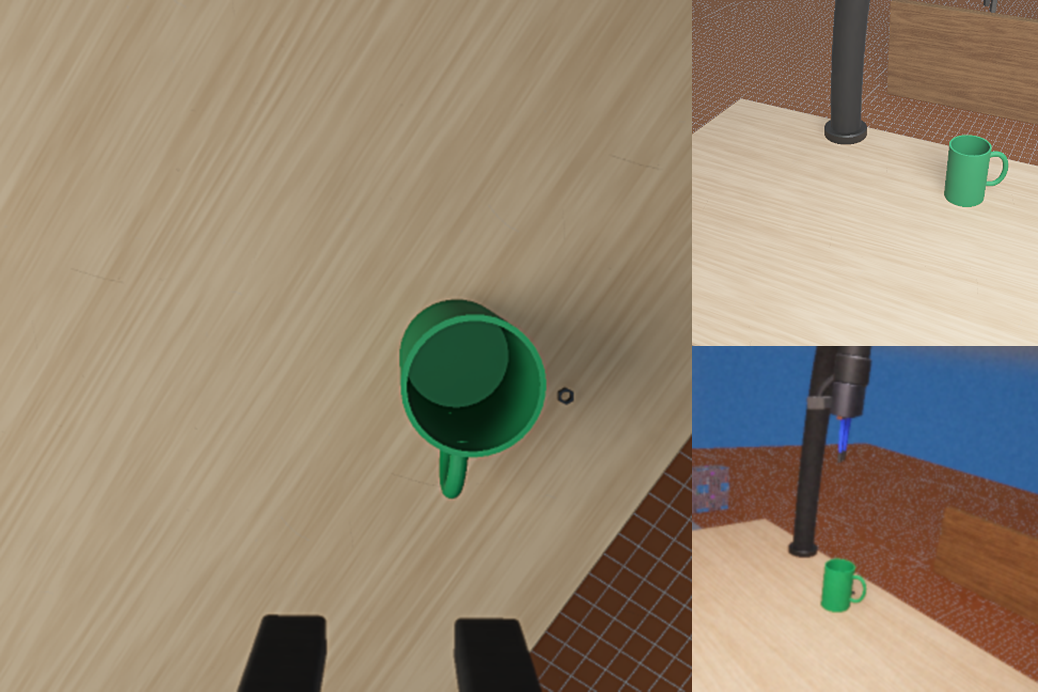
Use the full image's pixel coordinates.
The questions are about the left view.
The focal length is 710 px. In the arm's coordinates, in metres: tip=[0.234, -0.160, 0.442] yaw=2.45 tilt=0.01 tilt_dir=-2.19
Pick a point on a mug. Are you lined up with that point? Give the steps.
Mug: at (469, 384)
Spot straight below the gripper: (394, 334)
Error right in the image: about 0.049 m
Error up in the image: about -0.031 m
Image right, in the arm's axes = (cos(yaw), sin(yaw)) = (cos(2.45), sin(2.45)) = (-0.770, 0.638)
Image up, in the arm's axes = (-sin(yaw), cos(yaw)) = (-0.638, -0.770)
Move = error right * image right + error up * image up = 0.049 * (-0.770, 0.638) + (-0.031) * (-0.638, -0.770) = (-0.018, 0.055) m
Goal = tip + move = (0.234, -0.160) + (-0.018, 0.055) = (0.216, -0.105) m
Distance to move = sqrt((-0.018)^2 + 0.055^2) = 0.058 m
Lined up (within 0.02 m)? 0.058 >= 0.02, so no
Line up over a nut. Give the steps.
Nut: at (566, 401)
Spot straight below the gripper: (394, 334)
Error right in the image: about 0.110 m
Error up in the image: about -0.041 m
Image right, in the arm's axes = (cos(yaw), sin(yaw)) = (cos(2.45), sin(2.45)) = (-0.770, 0.638)
Image up, in the arm's axes = (-sin(yaw), cos(yaw)) = (-0.638, -0.770)
Move = error right * image right + error up * image up = 0.110 * (-0.770, 0.638) + (-0.041) * (-0.638, -0.770) = (-0.059, 0.102) m
Goal = tip + move = (0.234, -0.160) + (-0.059, 0.102) = (0.175, -0.058) m
Distance to move = sqrt((-0.059)^2 + 0.102^2) = 0.118 m
Lined up already (within 0.02 m)? 0.118 >= 0.02, so no
